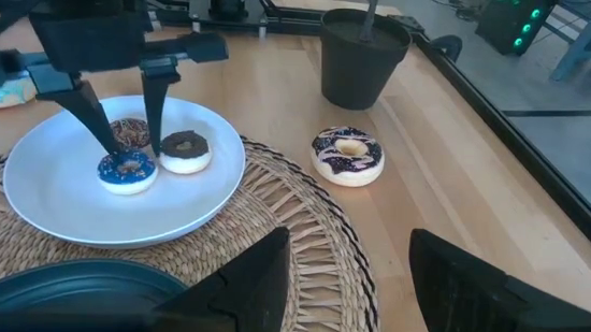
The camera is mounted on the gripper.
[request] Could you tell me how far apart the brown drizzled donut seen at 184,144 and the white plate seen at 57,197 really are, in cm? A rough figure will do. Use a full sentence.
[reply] Measured in 3D, the distance from the brown drizzled donut seen at 184,144 to the white plate seen at 57,197 is 11cm.
